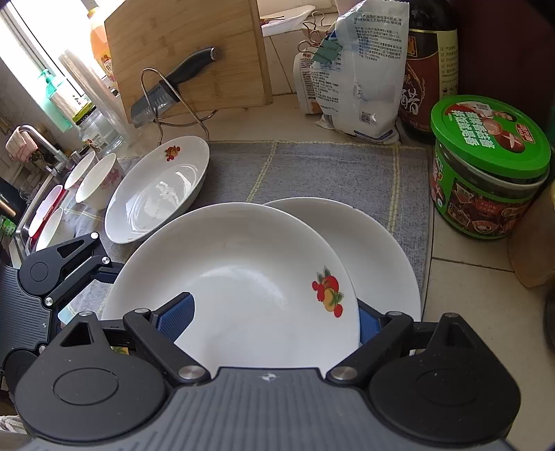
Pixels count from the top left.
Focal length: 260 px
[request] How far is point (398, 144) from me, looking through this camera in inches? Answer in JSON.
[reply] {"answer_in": 9.2}
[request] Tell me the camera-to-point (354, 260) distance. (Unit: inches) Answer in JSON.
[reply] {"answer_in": 6.2}
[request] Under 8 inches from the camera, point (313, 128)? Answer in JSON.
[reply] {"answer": false}
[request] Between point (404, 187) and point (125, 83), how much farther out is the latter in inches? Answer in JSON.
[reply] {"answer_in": 6.7}
